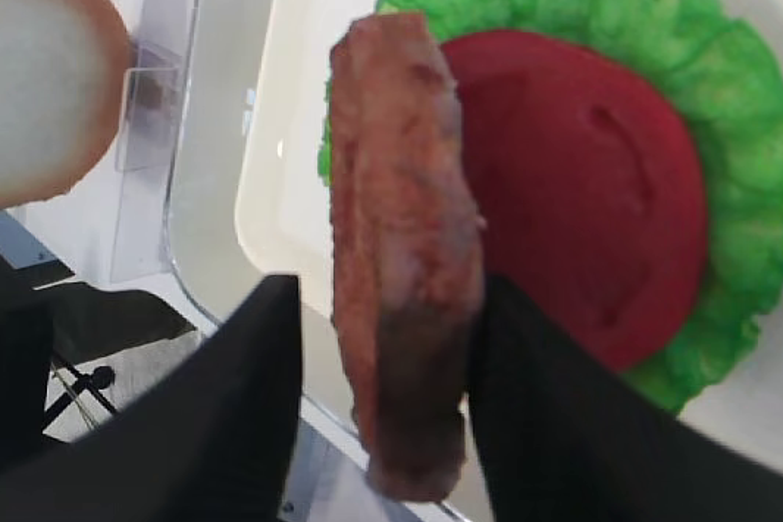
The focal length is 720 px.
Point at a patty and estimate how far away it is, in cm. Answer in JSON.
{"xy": [403, 271], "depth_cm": 10.4}
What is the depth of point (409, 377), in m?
0.110
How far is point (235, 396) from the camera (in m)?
0.080
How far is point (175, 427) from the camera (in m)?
0.074
